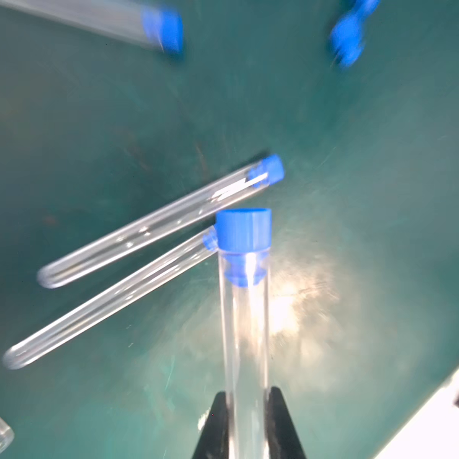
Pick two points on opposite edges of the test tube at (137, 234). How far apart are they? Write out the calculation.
Real size ≈ 17.0 cm
Opposite edges: (40, 283), (281, 164)
Size in pixels = √((281 − 40)² + (283 − 164)²) = 269 px
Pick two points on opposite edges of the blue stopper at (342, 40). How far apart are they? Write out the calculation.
Real size ≈ 2.1 cm
Opposite edges: (330, 43), (362, 37)
Size in pixels = √((362 − 330)² + (43 − 37)²) = 33 px
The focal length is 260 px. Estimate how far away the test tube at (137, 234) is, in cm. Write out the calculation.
Depth = focal length × real size / size in pixels = 260 × 17.0 / 269 = 16.4 cm
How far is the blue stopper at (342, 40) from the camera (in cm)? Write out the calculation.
Depth = focal length × real size / size in pixels = 260 × 2.1 / 33 = 16.5 cm
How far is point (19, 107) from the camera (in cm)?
15.0
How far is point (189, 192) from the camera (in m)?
0.166
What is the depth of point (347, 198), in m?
0.177
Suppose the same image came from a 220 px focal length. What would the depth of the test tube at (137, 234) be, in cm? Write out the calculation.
Depth = focal length × real size / size in pixels = 220 × 17.0 / 269 = 13.9 cm
